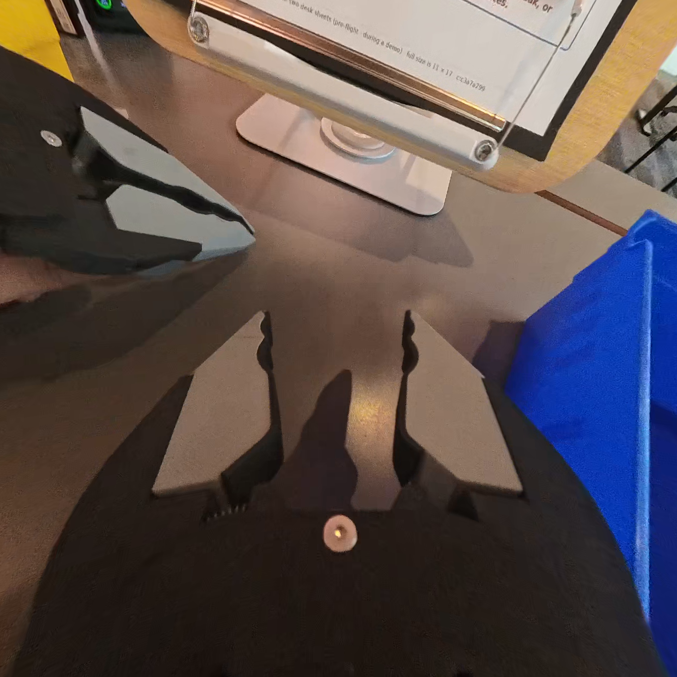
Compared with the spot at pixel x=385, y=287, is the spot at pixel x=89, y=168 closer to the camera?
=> Yep
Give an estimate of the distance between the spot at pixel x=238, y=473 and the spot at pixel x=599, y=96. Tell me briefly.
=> Just about 0.284 m.
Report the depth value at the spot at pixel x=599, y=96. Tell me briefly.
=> About 0.178 m.
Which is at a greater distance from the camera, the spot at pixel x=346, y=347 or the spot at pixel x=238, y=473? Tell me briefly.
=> I'd go with the spot at pixel x=346, y=347.
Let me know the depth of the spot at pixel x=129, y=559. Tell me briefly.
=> It's 0.049 m away.
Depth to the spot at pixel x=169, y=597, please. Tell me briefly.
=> Estimated at 0.042 m.
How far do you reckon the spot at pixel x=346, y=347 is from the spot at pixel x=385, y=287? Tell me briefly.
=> 0.067 m
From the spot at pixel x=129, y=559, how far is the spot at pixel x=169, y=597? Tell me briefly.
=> Roughly 0.013 m.
